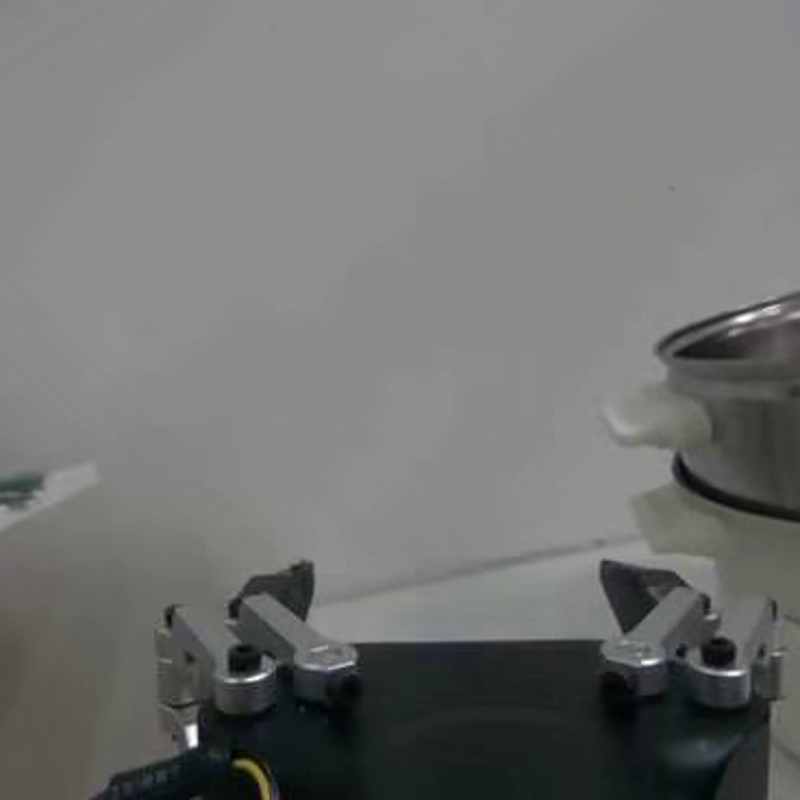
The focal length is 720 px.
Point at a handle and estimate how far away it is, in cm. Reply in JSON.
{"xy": [655, 418], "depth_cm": 36.4}
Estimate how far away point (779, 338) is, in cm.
48.3
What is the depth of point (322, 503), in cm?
75.6
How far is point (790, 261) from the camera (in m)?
0.660
